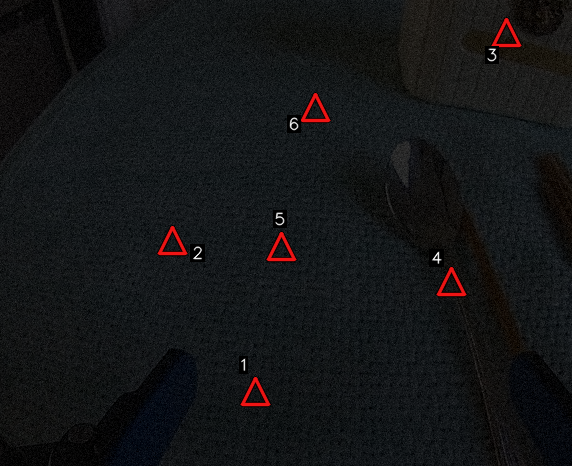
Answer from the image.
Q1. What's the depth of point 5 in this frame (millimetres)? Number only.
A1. 183

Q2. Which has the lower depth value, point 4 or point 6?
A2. point 4

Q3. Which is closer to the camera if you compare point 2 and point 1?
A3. point 1

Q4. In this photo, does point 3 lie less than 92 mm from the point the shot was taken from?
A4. no

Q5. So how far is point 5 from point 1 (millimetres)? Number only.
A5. 72

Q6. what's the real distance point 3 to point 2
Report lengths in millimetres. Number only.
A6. 250

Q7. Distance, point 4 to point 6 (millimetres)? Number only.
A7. 164

